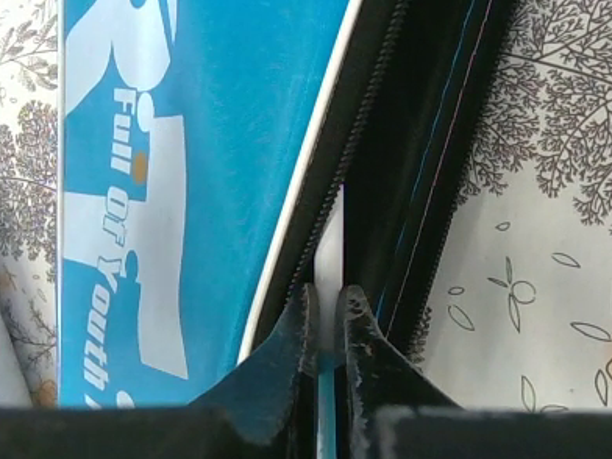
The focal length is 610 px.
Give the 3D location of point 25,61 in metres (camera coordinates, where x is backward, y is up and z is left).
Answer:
(-0.306, 0.083, 0.138)

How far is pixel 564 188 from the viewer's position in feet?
0.531

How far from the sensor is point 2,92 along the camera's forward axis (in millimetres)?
320

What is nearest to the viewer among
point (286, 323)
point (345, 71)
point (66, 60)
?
point (286, 323)

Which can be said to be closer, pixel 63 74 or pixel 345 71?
pixel 345 71

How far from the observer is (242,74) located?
165 millimetres

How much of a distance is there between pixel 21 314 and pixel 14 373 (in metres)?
0.031

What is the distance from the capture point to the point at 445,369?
186mm

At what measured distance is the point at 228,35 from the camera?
0.168 meters

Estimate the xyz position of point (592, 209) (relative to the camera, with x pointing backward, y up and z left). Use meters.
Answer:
(-0.158, 0.005, -0.076)

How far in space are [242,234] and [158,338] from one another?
5.6 cm

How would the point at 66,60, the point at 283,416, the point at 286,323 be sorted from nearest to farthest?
1. the point at 283,416
2. the point at 286,323
3. the point at 66,60

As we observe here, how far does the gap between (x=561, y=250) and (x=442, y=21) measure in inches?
2.72

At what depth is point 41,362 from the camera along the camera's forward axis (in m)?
0.314

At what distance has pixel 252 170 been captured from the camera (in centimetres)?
16.2

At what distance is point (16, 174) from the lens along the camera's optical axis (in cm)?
31.7

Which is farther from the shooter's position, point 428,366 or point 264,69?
point 428,366

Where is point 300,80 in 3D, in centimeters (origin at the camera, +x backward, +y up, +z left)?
(-14.9, 3.6, 0.1)

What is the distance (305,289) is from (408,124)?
0.053 m

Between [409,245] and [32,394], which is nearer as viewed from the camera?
[409,245]

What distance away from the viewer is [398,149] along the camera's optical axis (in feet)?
0.525

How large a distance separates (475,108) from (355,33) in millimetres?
53

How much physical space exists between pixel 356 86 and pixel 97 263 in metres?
0.129
